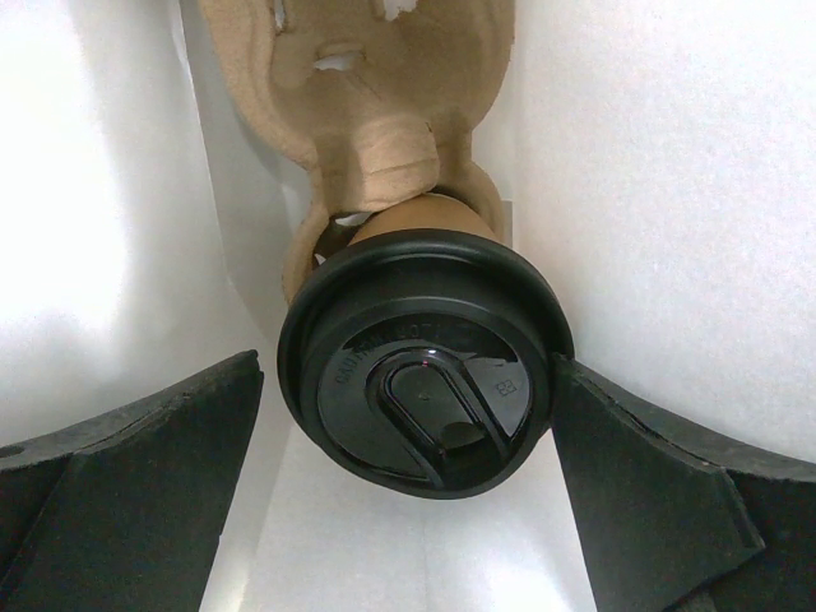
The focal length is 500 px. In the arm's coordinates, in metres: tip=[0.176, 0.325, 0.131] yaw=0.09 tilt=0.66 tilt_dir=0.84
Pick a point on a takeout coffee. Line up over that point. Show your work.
Takeout coffee: at (421, 383)
Spot straight below the gripper: (399, 365)
Offset right in the image ≈ -0.003 m
Offset up in the image ≈ 0.005 m, ignoring height (the point only appears below the landing spot because of the viewpoint)
Image right, in the arm's axes = (cos(yaw), sin(yaw)) = (cos(0.09), sin(0.09)) = (0.996, 0.090)
Image up, in the arm's axes = (-sin(yaw), cos(yaw)) = (-0.090, 0.996)
Move = offset right × image right + offset up × image up = -0.003 × (0.996, 0.090) + 0.005 × (-0.090, 0.996) = (-0.003, 0.005) m
New position = tip + move = (0.176, 0.325) + (-0.003, 0.005) = (0.173, 0.330) m
Length of the move = √((-0.003)² + 0.005²) = 0.006 m
Already lined up (within 0.02 m)? 0.006 < 0.02, so yes
